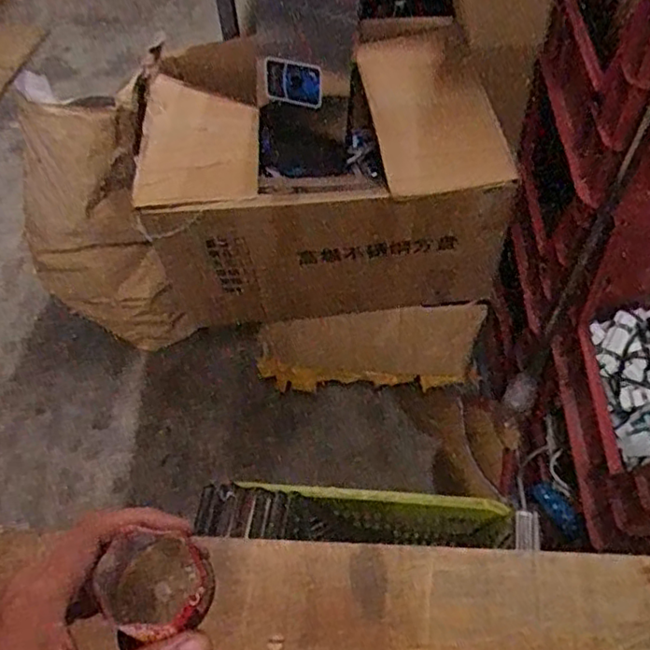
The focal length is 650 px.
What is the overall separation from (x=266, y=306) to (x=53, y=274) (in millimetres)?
540

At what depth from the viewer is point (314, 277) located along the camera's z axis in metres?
1.22

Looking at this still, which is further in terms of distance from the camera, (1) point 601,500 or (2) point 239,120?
(2) point 239,120

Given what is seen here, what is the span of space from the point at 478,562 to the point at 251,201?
0.67 meters

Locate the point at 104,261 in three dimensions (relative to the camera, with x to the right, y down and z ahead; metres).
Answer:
(-0.489, -0.142, 1.441)

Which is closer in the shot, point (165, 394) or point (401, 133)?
point (401, 133)

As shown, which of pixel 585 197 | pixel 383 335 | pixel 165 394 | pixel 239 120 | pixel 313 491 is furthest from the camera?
pixel 165 394

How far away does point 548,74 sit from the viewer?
3.638 feet

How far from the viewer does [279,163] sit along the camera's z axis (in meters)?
1.35

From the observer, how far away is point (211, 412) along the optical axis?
1.50 metres

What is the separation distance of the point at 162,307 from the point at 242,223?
49.2 cm

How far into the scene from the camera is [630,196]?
887 millimetres

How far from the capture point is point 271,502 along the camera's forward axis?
105.7cm

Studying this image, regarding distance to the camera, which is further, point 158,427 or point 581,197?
point 158,427

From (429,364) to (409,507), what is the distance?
15.01 inches

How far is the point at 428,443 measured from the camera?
1.42 meters

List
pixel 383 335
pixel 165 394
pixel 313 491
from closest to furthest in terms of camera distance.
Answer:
1. pixel 313 491
2. pixel 383 335
3. pixel 165 394

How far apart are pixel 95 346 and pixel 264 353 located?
45.7cm

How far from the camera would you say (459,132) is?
1.14 metres

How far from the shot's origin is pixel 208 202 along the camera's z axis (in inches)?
40.77

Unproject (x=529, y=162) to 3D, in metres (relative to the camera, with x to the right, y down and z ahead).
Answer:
(0.384, -0.305, 1.218)

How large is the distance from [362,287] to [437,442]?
1.356 ft

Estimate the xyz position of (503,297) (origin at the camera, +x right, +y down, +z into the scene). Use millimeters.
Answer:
(354, -55, 1281)
